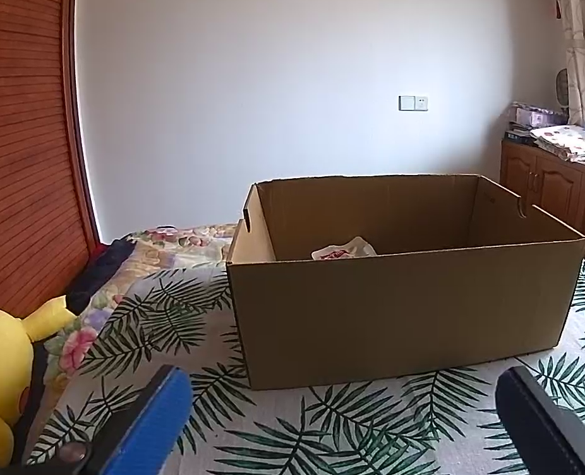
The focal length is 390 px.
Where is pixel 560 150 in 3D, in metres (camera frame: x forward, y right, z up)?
(1.473, 1.233, 0.434)

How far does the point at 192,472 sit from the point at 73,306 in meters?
0.536

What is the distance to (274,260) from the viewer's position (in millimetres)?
490

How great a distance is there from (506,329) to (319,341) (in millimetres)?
165

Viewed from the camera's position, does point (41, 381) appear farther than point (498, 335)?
Yes

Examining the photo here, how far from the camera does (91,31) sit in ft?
5.861

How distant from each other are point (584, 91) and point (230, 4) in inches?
76.37

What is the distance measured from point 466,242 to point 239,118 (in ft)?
5.716

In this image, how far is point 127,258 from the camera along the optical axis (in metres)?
1.121

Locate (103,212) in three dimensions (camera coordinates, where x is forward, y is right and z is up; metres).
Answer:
(2.193, -1.173, 0.165)

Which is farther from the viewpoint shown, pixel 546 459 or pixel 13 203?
pixel 13 203

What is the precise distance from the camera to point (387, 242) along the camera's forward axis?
504mm

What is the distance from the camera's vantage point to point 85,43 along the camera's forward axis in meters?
1.813

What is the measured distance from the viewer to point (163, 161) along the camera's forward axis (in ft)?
6.890

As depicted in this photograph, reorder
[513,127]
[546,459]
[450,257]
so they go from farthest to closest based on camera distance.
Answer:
[513,127] > [450,257] > [546,459]

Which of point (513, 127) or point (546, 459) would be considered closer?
point (546, 459)

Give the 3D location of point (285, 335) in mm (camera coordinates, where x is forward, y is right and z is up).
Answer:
(287, -6, -74)

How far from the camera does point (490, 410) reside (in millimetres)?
258

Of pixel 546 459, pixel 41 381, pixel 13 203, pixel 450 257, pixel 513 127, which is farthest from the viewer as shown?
pixel 513 127

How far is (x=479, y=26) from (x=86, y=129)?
2.348 m

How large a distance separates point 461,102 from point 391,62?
47.2 centimetres

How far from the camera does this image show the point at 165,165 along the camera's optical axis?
2.108 m

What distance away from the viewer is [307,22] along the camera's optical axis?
1838 millimetres
